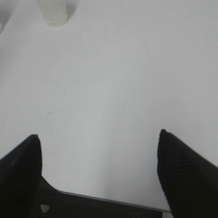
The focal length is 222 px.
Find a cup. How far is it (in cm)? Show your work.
Pixel: (53, 12)
Endpoints: (42, 13), (67, 13)
Span in pixels = 67 - 42 = 25 px
Actual span ~ 5.7 cm
Depth = focal length * actual span / span in pixels = 222 * 5.7 / 25 = 50.6 cm
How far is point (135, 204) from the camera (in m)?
0.30
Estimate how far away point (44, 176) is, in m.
0.33
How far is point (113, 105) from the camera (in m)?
0.39
